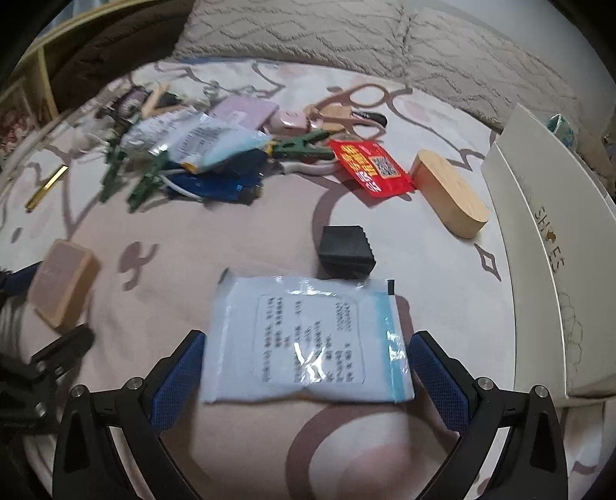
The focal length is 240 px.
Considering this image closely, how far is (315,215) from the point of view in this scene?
156 millimetres

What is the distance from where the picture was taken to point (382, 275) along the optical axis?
0.448 feet

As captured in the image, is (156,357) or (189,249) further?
(189,249)

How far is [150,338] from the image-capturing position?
10.0 cm

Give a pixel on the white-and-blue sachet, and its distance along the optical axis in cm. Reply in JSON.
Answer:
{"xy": [308, 339], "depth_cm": 10.8}

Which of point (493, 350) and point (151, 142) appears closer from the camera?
point (493, 350)

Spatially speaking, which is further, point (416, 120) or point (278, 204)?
point (416, 120)

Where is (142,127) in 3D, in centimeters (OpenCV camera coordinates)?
(-15.4, -12.6, 14.9)

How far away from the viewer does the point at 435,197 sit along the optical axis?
169 millimetres

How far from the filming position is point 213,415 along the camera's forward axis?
0.09m

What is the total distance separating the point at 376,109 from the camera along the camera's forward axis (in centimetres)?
26.6

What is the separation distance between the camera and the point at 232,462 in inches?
2.93

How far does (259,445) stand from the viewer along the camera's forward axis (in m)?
0.08

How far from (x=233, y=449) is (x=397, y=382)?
8.4 cm

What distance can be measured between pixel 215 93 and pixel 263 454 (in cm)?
35.1

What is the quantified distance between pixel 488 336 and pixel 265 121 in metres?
0.24

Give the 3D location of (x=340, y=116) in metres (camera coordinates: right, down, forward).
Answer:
(0.030, -0.149, 0.205)

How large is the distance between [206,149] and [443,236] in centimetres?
19.4
